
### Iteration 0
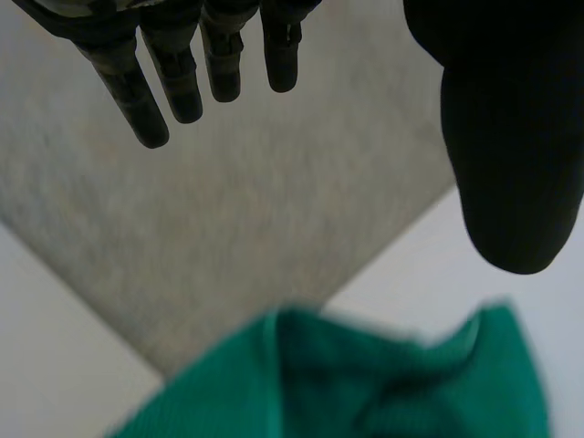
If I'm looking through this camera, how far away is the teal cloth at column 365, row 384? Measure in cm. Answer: 23.3cm
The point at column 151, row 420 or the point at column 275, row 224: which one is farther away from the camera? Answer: the point at column 275, row 224

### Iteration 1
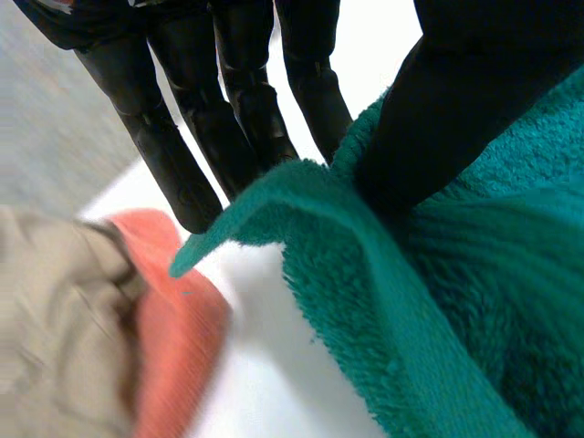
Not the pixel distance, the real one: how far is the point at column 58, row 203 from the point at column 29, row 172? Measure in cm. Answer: 5.8cm
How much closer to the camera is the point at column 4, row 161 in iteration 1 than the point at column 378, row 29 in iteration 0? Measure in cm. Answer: 9.7cm

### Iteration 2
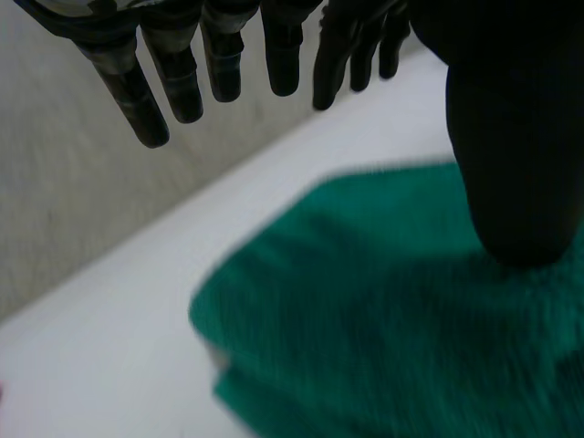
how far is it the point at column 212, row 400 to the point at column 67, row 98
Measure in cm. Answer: 57.0cm
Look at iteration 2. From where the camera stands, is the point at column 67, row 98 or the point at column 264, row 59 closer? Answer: the point at column 67, row 98

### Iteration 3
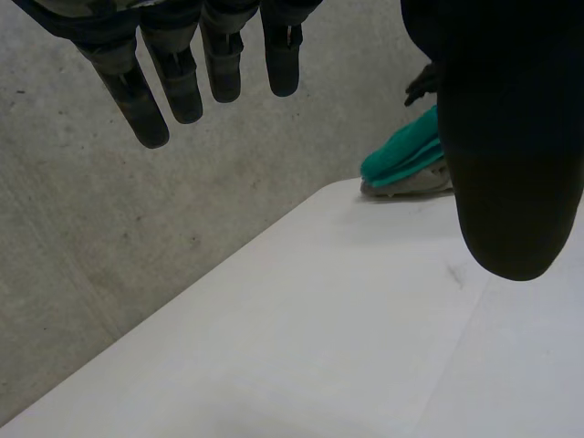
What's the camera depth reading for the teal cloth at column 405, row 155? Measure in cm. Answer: 60.2cm
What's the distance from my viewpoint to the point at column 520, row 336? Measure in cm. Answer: 29.5cm
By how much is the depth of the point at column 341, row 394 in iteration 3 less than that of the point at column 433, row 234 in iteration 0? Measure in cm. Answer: 22.6cm

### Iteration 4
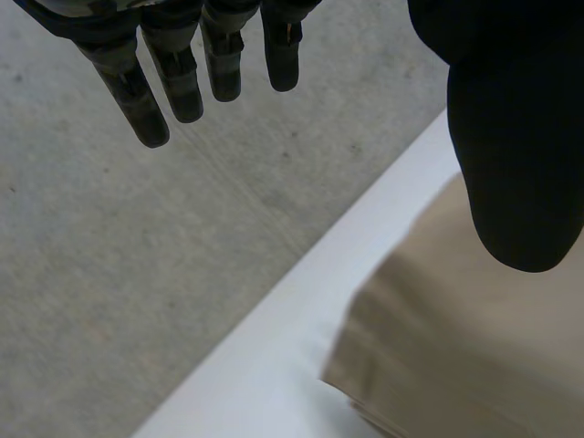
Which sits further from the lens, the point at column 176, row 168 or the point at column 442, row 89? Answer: the point at column 442, row 89
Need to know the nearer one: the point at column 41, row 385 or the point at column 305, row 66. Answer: the point at column 41, row 385
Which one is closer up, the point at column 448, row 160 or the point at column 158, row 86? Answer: the point at column 448, row 160
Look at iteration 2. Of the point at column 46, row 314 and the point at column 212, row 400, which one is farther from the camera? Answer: the point at column 46, row 314
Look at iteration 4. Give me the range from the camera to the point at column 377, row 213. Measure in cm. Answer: 52.8cm

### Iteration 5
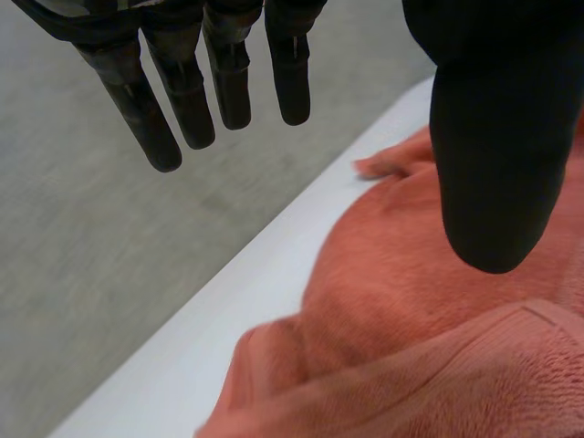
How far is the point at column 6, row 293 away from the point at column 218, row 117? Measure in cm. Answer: 45.4cm
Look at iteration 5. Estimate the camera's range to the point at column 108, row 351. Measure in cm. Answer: 60.0cm
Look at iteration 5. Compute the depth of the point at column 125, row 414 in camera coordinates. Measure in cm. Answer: 44.2cm
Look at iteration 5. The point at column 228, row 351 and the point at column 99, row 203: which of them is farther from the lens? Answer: the point at column 99, row 203
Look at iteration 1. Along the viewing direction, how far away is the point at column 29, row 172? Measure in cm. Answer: 50.6cm
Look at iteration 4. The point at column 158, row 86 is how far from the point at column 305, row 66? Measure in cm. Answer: 25.9cm
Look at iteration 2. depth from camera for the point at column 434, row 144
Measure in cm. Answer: 35.2cm
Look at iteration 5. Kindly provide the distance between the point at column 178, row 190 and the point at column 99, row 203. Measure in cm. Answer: 13.3cm
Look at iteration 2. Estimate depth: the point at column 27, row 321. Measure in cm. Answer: 51.0cm
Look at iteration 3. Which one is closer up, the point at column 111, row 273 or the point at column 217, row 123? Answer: the point at column 111, row 273
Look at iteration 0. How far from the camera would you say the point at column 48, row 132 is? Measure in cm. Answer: 50.8cm
